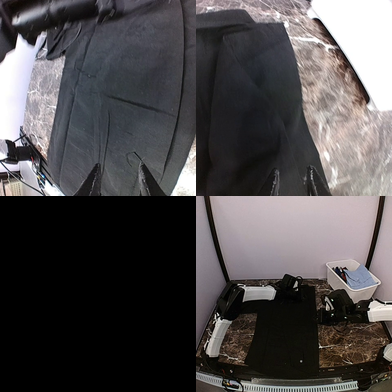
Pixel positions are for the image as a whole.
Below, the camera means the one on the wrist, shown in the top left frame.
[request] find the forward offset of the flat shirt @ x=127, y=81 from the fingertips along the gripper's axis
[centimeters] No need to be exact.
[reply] Still 17 cm.
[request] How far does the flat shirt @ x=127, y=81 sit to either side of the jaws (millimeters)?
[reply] I'd say 13 mm right.
